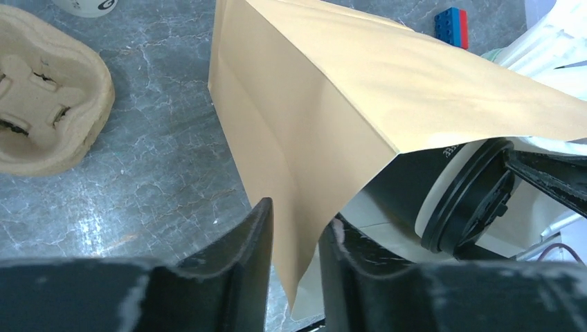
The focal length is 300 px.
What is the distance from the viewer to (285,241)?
0.148 meters

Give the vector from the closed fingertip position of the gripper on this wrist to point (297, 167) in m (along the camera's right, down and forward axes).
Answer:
(0.001, -0.018, -0.010)

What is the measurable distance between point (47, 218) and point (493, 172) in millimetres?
351

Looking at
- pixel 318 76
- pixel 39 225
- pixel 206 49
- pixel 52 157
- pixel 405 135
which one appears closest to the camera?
pixel 405 135

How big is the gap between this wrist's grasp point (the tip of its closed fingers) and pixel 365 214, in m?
0.103

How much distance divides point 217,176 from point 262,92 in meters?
0.182

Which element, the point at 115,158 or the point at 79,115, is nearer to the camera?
the point at 79,115

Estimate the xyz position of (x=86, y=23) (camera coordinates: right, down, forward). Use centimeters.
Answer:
(-20.2, -13.7, 28.1)

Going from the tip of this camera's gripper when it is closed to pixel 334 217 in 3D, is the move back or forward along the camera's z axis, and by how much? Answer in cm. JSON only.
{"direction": "back", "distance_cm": 3.9}

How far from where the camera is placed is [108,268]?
3.3 cm

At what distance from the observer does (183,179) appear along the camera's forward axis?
1.044ft

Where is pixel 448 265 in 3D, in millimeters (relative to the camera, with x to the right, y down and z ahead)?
(17, 11, 33)

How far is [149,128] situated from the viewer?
304 mm

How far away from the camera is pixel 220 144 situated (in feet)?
1.107

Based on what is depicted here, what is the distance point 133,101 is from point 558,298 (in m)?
0.339

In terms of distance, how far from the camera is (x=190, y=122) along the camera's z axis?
1.058 ft

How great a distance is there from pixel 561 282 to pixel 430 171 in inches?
6.32

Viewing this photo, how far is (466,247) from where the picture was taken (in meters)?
0.214

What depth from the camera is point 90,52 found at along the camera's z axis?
0.220 m

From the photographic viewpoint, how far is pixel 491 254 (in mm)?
215

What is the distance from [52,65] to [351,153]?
24.6 cm

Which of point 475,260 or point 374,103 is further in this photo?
point 475,260

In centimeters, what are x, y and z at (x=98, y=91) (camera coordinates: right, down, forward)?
(-15.0, -5.7, 22.2)

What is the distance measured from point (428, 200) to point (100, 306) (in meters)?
0.183

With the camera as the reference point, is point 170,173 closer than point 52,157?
No

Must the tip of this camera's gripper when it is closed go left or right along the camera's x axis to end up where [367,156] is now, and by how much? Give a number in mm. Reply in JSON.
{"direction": "right", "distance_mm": 25}

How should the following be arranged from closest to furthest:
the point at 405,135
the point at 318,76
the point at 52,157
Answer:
the point at 405,135 < the point at 318,76 < the point at 52,157
